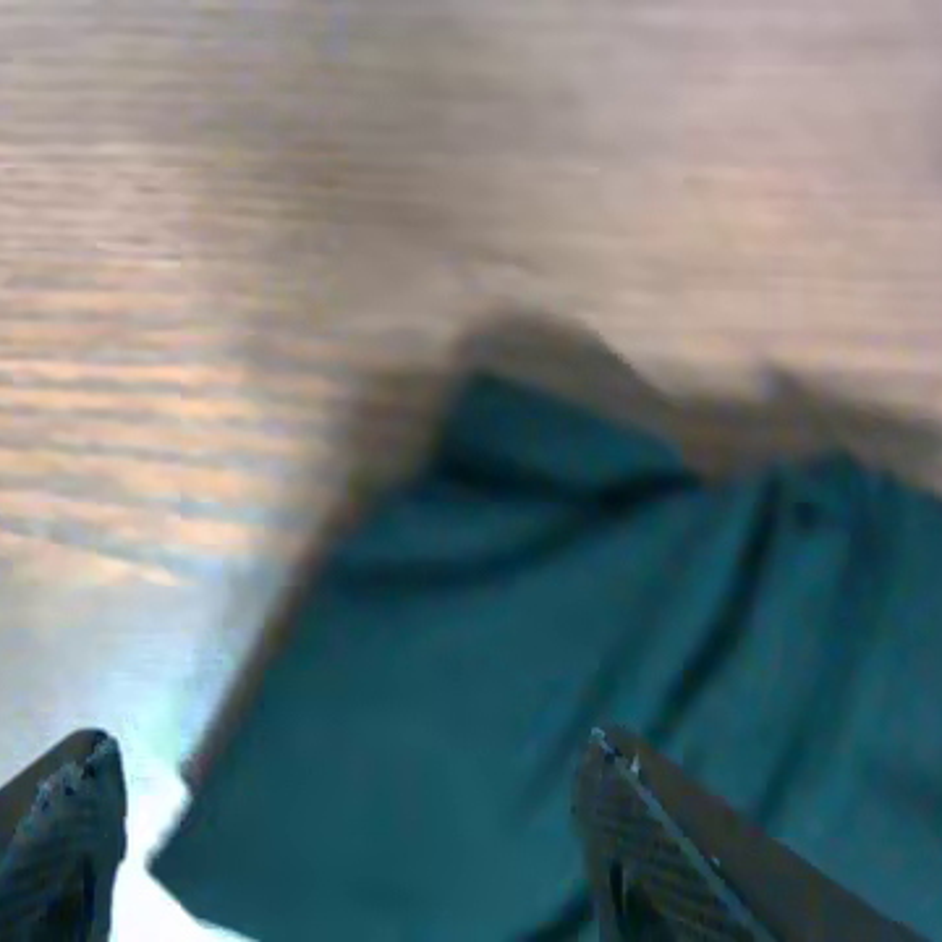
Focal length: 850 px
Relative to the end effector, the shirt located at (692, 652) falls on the right.
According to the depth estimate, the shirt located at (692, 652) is twenty-three centimetres from the camera.
